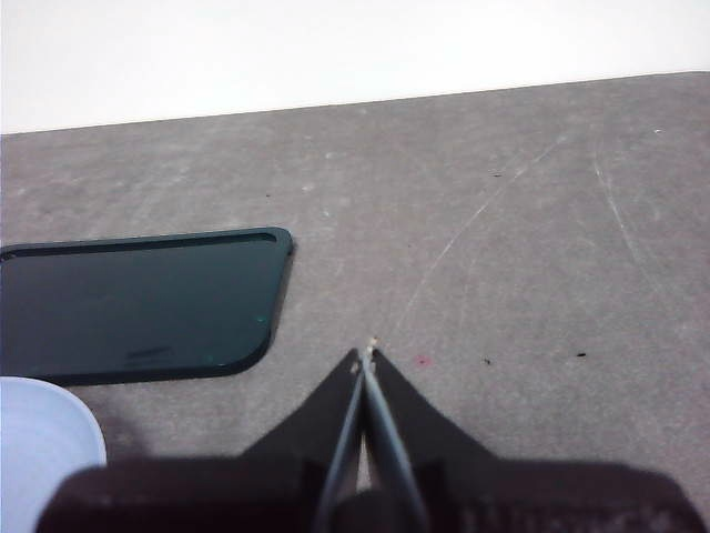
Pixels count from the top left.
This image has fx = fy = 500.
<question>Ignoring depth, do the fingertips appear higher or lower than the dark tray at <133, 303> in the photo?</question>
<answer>Lower.</answer>
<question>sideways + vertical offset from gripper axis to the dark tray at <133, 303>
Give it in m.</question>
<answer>0.164 m to the left and 0.083 m down.</answer>
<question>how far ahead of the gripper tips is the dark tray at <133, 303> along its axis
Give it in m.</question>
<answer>0.219 m.</answer>
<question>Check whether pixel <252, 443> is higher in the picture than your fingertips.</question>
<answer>No.</answer>
